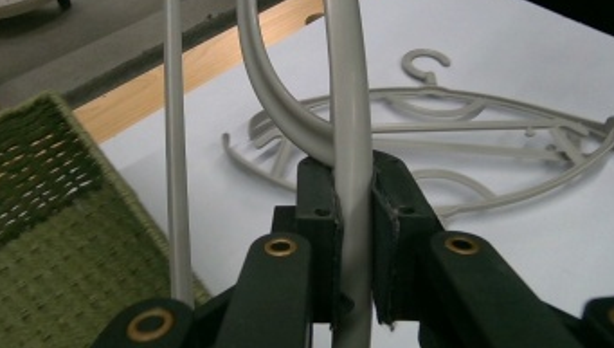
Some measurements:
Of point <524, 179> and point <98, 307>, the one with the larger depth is point <524, 179>.
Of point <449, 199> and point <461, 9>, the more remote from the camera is point <461, 9>.
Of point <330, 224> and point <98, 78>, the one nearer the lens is point <330, 224>.
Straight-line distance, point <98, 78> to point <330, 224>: 154.2 cm.
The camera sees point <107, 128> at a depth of 45.3 cm.
